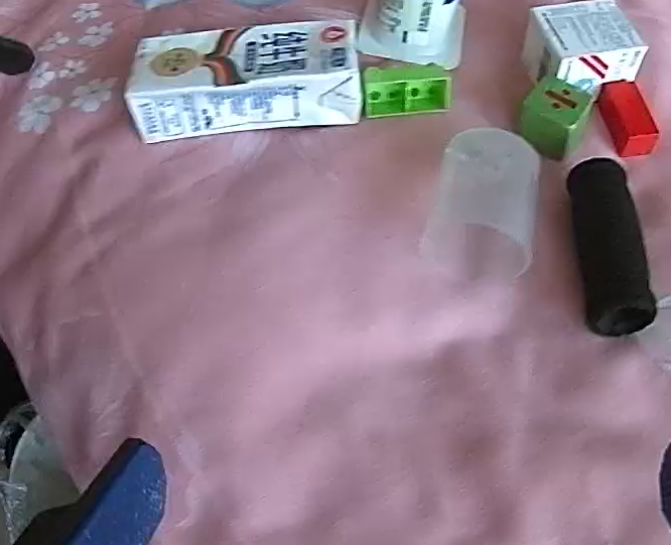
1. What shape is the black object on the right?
A cylinder
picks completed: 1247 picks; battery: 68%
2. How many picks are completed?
1247 picks have been completed.
3. What's farther from the viewpoint: the red block at pixel 627,119 or the black foam roll at pixel 608,245?
red block
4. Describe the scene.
Several small objects sit on a pink cloth with white flowers, mostly toward the top and right. They include a printed carton, a white box, green and red blocks, a translucent cup and a black cylinder. Dark blue gripper tips show at the lower left and right edges.
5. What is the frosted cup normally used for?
It is normally used for holding liquids or small items.
